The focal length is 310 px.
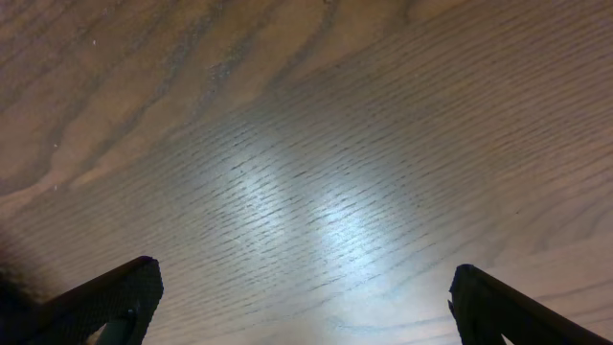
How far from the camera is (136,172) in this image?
0.623 feet

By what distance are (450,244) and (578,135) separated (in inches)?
3.82

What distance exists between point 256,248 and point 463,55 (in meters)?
0.171

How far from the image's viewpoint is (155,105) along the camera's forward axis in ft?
0.561

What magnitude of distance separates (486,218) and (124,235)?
0.243 meters

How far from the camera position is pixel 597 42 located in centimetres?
15.2

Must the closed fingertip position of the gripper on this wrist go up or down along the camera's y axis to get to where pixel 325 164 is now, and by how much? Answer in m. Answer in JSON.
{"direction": "up", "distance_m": 0.039}

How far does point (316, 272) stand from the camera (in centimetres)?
22.5

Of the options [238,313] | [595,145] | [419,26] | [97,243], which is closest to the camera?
[419,26]

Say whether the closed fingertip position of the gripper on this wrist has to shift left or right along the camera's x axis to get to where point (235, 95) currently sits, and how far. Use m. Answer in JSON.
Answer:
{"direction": "left", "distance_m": 0.037}

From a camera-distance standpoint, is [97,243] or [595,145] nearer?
[595,145]

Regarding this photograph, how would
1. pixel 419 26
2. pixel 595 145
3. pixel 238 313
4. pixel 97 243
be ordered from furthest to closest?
pixel 238 313 > pixel 97 243 > pixel 595 145 > pixel 419 26

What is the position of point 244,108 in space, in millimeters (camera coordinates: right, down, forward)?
(-32, -34, 171)

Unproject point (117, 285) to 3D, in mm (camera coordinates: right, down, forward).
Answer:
(-47, 29, 78)

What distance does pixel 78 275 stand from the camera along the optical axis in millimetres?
231

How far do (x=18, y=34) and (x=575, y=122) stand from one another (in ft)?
0.975

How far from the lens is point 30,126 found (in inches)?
6.98

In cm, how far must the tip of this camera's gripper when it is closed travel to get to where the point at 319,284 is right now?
14.5

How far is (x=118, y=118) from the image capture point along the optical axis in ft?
0.572

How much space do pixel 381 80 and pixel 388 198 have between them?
74mm

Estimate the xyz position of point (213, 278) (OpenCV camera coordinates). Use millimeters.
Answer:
(-67, 79, 230)

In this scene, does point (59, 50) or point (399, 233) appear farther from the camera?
point (399, 233)

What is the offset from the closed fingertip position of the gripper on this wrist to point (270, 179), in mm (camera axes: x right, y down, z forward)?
(-20, -30, 96)

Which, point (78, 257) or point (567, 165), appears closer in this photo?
point (567, 165)

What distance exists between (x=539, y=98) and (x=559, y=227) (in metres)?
0.096

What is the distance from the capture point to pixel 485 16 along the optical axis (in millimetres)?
148

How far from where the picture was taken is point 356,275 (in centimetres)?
22.6
